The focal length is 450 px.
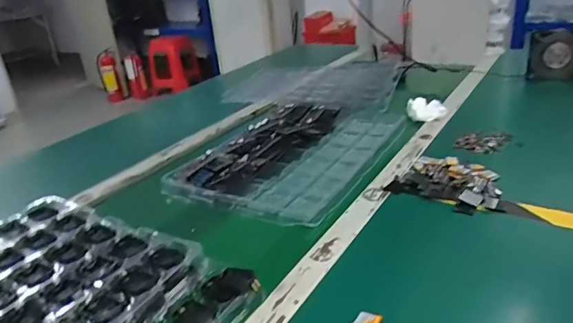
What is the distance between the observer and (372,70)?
1.324 meters

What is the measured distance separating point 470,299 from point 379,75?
0.696 metres

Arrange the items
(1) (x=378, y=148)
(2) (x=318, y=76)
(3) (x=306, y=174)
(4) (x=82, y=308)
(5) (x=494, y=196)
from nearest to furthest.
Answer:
(4) (x=82, y=308), (5) (x=494, y=196), (3) (x=306, y=174), (1) (x=378, y=148), (2) (x=318, y=76)

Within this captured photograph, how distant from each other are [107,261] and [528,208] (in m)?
0.566

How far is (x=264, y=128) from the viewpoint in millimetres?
994

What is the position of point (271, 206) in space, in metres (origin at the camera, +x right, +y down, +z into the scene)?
(-0.023, 0.070, 0.706)

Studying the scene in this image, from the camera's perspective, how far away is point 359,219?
0.655 meters

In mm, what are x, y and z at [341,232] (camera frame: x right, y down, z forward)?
(75, 97, 617)

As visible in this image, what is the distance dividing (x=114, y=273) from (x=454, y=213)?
0.475 m

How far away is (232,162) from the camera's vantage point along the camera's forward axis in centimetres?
85.0

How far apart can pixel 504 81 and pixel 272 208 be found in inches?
34.47

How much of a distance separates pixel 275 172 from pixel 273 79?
2.091 feet

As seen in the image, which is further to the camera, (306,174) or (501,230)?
(306,174)

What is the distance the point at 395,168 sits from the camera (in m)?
0.788

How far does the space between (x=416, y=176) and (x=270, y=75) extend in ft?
2.559

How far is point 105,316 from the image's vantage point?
0.478 metres

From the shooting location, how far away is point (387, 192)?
69.9 cm

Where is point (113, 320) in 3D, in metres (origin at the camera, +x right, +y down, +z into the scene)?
(-0.182, 0.168, 0.478)

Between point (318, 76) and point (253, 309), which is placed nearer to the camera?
point (253, 309)

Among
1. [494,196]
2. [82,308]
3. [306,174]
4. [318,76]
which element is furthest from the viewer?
[318,76]

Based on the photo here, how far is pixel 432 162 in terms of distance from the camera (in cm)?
77.6

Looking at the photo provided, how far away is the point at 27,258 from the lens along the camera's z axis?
583 millimetres

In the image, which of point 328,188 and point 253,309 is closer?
point 253,309
